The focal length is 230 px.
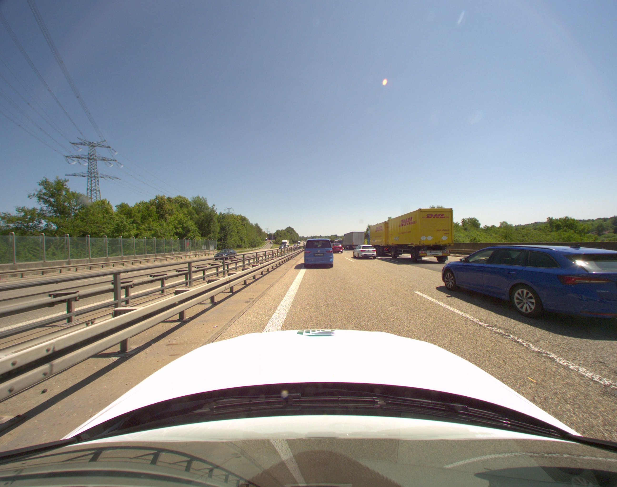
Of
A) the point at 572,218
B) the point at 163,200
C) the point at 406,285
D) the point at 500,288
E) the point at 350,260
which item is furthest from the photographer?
the point at 572,218

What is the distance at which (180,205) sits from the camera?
2847 inches

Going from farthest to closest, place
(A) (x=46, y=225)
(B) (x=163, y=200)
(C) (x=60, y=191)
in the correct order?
1. (B) (x=163, y=200)
2. (C) (x=60, y=191)
3. (A) (x=46, y=225)

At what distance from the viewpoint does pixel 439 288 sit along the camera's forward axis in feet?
25.7

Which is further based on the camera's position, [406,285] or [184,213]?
[184,213]

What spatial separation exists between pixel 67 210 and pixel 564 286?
66.5m

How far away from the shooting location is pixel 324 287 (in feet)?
26.6

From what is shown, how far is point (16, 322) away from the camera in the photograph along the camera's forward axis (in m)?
5.31

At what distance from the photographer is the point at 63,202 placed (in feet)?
137

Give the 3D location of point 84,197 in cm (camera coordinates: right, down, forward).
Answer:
(-4288, -828, 4341)

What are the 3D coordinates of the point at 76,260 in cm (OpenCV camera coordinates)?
(-2379, 184, 2323)

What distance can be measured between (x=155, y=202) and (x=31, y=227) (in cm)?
2110

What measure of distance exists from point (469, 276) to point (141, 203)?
8338 centimetres

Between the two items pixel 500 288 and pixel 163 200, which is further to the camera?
pixel 163 200

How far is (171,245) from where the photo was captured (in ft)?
126

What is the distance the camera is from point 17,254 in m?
18.6

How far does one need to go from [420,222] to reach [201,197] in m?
52.0

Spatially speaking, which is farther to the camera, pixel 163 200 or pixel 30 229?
pixel 163 200

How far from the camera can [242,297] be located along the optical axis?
6549 mm

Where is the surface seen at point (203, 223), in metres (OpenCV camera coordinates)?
(-25.76, -4.40, 54.28)

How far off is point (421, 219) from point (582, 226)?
3572 inches

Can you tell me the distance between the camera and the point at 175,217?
55114 mm

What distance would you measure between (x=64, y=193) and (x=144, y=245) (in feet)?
101
